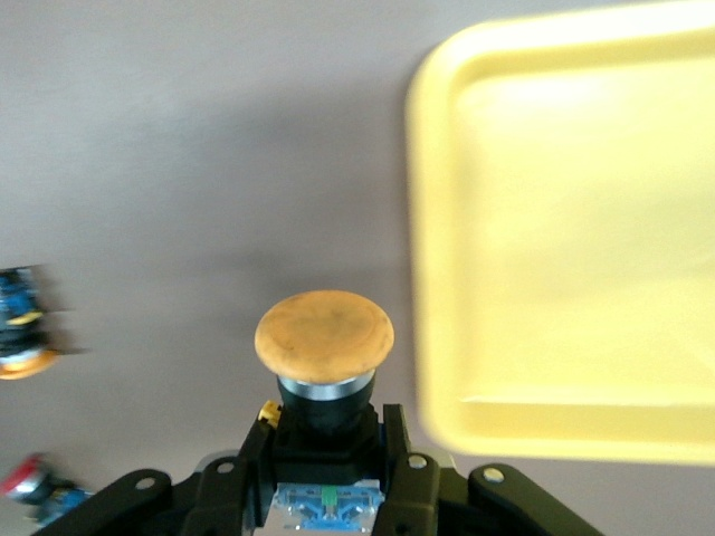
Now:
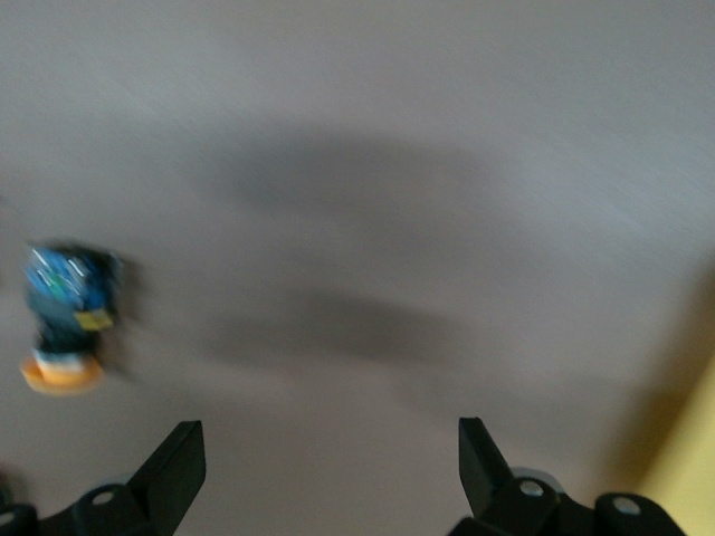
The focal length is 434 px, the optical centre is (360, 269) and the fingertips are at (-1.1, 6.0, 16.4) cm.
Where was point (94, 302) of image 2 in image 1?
[19, 306]
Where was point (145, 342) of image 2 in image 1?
[82, 323]
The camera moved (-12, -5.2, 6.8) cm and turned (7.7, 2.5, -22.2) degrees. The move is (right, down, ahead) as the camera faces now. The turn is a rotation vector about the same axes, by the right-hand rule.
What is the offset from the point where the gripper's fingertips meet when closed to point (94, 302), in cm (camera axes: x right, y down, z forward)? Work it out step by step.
Match in image 1: (19, 306)
Lens distortion: small
With the camera's turn undone = (19, 306) rotated by (-7.7, -2.5, 22.2) degrees = (-12, 225)
Shift in x = -12 - 94 = -106 px
Pixels from centre = -12 - 360 = -372 px
Depth = (focal length · move right - pixels from centre · move ahead) / shift = (434 · (-12) - (-372) · 6.8) / (-106) = (-5208 - (-2529.6)) / (-106) = -2678.4 / (-106) = 25.3 cm
Right of the camera ≈ -15.7 cm
Down from the camera ≈ 1.9 cm
Offset = (right, down, depth) - fingertips = (-15.7, 1.9, 25.3) - (-1.1, 6.0, 16.4) = (-14.6, -4.1, 8.9) cm
Between the fingers? no
